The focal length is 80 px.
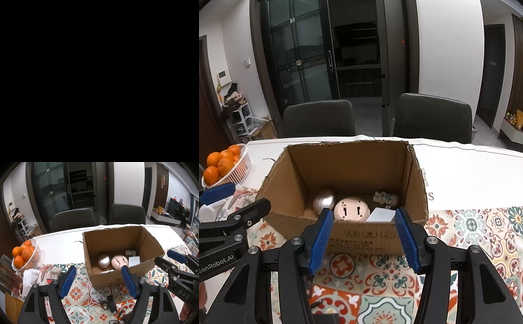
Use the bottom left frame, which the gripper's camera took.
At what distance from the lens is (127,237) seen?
0.292 meters

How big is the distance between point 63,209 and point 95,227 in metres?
1.123

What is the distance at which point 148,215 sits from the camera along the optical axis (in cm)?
228.9

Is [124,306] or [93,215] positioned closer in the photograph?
[124,306]

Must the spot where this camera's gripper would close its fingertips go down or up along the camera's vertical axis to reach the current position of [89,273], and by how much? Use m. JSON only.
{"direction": "down", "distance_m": 0.019}

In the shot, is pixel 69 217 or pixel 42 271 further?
pixel 69 217

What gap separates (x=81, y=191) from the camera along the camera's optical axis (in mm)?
2355

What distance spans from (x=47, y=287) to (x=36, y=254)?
1.267ft

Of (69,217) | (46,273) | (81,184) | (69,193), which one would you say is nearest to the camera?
(46,273)

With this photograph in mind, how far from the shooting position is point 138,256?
326 mm

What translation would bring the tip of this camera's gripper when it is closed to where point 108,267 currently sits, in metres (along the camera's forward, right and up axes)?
(0.177, 0.041, -0.052)

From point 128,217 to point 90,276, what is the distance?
70.9 cm

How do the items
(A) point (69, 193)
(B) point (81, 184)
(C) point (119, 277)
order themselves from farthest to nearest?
(B) point (81, 184) > (A) point (69, 193) > (C) point (119, 277)

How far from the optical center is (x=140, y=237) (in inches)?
11.44

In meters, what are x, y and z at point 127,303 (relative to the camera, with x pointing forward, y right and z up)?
(0.205, 0.106, -0.204)

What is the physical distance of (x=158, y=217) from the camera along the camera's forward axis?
1743mm

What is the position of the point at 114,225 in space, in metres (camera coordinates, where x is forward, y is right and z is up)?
(0.541, 0.117, 0.152)

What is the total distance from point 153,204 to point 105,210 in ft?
6.242

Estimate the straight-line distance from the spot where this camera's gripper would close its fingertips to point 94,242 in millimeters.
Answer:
157

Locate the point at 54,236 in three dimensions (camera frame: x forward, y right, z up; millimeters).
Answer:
(504, -330, 80)

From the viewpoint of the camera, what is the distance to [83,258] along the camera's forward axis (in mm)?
358

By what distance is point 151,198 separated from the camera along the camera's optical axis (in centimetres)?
177.6

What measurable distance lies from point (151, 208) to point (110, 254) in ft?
9.292

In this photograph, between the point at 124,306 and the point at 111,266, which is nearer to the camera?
the point at 124,306

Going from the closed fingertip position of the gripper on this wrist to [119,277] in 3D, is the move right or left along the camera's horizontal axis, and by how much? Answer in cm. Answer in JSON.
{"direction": "right", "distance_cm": 5.6}

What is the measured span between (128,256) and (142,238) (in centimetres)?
10.3

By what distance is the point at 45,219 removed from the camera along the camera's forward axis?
128.2 cm
